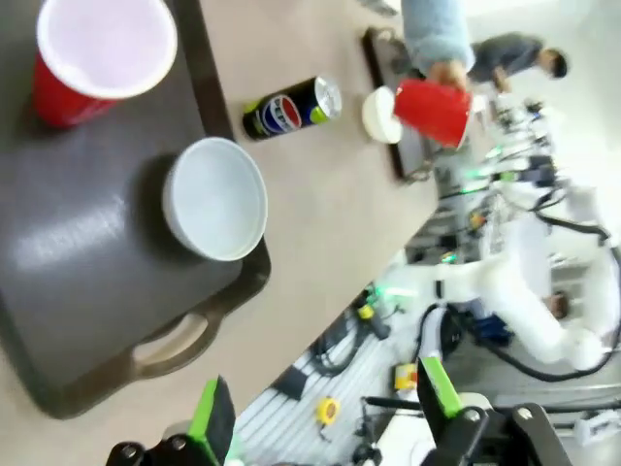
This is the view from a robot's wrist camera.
[request] What distance separates the white bowl at pixel (x=214, y=186) from the tray at pixel (x=98, y=279)? Give it in inches. Round it.
[reply] 6
[request] Is the tray at pixel (x=98, y=279) nearer to the camera than the white bowl at pixel (x=214, y=186), or the other way round?
[reply] tray
[request] open gripper how much for the dark can at pixel (x=311, y=102)? Give it in inches. Round it.
[reply] 2
